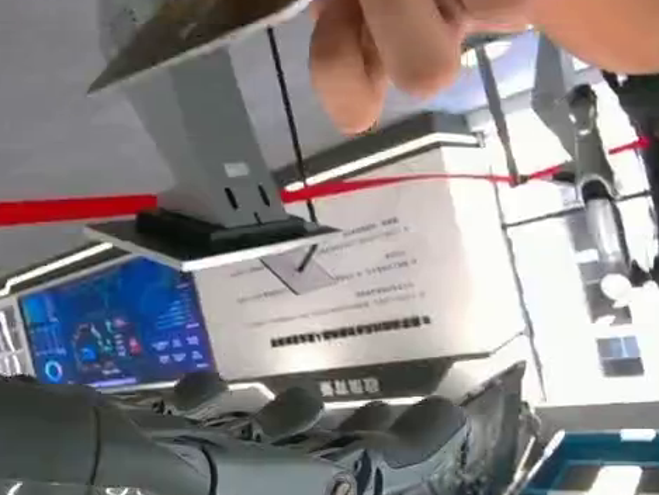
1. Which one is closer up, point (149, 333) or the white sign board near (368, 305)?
the white sign board near (368, 305)
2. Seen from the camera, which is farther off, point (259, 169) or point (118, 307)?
point (118, 307)
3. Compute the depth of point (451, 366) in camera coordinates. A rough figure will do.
19 feet
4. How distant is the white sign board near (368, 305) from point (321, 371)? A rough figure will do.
3 feet
